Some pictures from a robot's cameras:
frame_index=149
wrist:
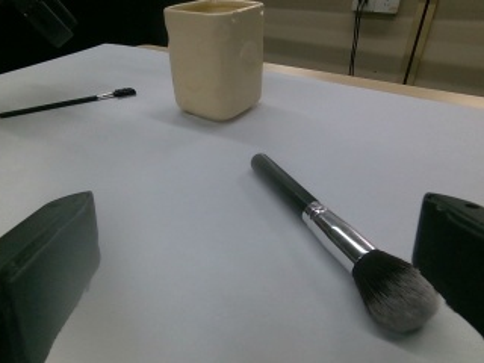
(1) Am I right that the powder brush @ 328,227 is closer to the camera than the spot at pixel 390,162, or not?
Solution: yes
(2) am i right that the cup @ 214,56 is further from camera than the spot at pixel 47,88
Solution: no
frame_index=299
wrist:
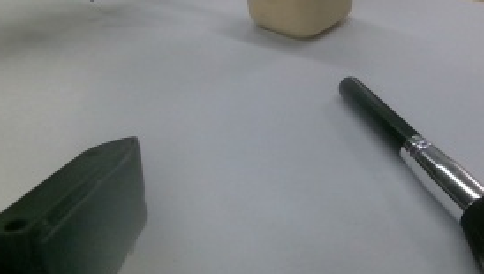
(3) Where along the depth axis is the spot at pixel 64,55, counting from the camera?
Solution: 36.9 cm
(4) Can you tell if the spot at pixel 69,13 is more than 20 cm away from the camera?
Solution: yes
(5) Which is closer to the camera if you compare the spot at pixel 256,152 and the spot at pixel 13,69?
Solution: the spot at pixel 256,152
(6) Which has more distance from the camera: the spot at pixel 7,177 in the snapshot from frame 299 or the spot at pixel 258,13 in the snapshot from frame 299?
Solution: the spot at pixel 258,13 in the snapshot from frame 299
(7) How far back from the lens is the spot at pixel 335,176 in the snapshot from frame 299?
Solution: 20.9 cm
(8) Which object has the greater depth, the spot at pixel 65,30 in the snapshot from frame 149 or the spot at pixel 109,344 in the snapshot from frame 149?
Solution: the spot at pixel 65,30 in the snapshot from frame 149
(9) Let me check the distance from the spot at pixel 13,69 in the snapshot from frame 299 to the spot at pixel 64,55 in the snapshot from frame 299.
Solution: 4.2 cm
